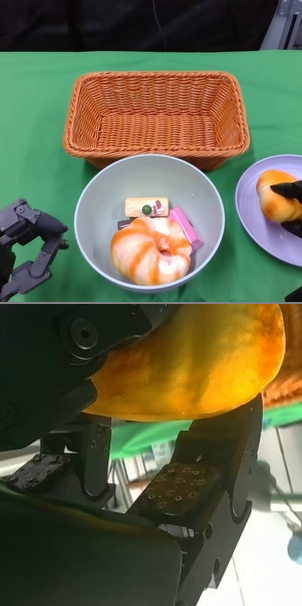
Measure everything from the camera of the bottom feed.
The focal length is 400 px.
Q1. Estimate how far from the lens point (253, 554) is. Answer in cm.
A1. 188.8 centimetres

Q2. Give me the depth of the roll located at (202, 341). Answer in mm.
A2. 104 millimetres

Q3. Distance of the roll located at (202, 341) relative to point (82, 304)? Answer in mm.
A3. 35 millimetres

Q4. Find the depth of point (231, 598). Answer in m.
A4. 1.946 metres

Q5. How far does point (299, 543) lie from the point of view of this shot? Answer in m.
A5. 1.598 metres

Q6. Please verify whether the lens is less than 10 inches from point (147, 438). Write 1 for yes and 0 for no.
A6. 0

